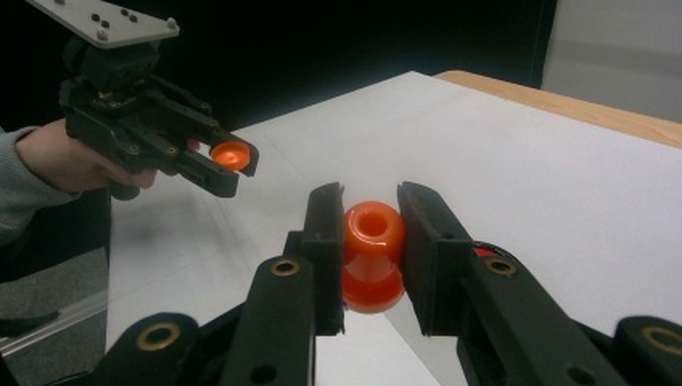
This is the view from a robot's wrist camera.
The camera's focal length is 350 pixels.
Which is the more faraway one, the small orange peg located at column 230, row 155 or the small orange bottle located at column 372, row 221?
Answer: Farther: the small orange peg
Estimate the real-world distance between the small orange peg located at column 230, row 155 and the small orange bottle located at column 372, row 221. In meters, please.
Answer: Best guess: 0.18 meters.
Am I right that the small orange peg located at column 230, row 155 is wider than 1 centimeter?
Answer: Yep.
